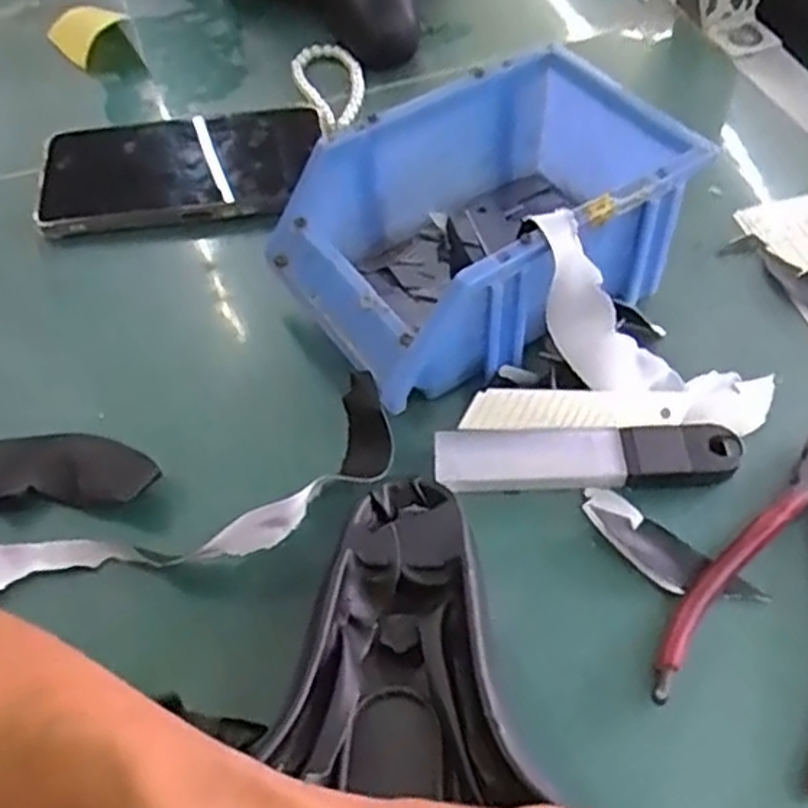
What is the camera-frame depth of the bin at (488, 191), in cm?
40.3
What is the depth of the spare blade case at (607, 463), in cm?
35.5
